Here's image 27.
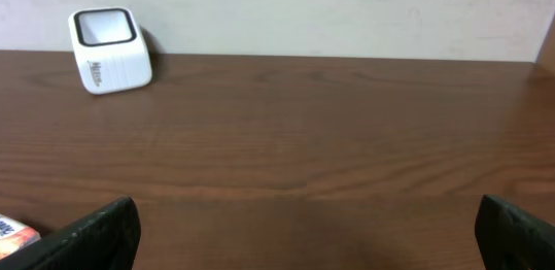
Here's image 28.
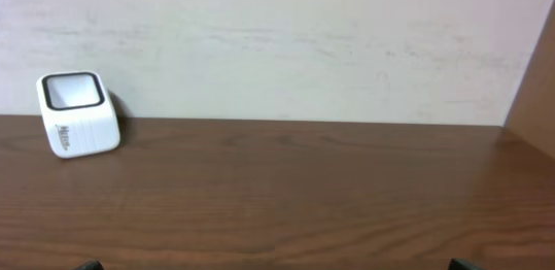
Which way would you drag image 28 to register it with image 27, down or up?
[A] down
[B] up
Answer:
B
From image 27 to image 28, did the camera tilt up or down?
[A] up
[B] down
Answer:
A
